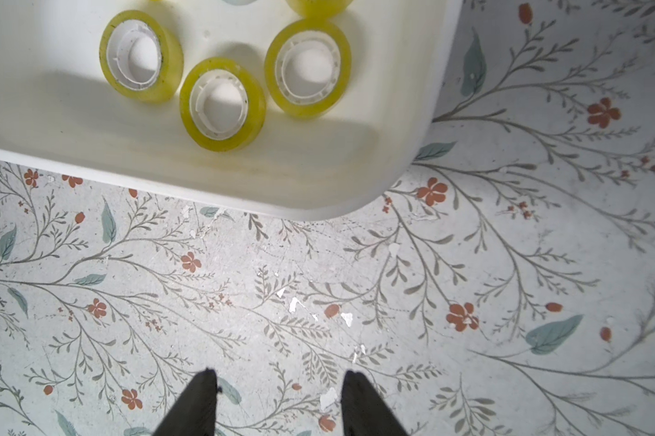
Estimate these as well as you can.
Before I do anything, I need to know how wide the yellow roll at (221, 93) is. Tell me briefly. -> 0.050m
